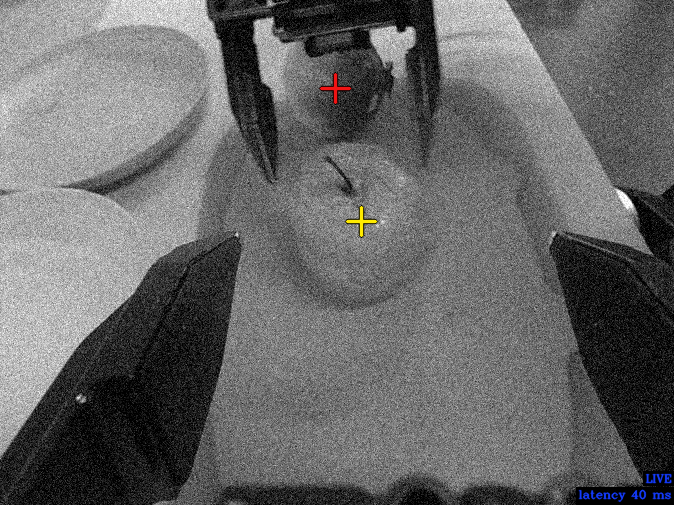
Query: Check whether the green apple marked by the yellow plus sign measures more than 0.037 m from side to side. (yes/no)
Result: Yes.
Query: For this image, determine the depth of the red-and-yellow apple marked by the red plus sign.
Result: Approximately 0.277 m.
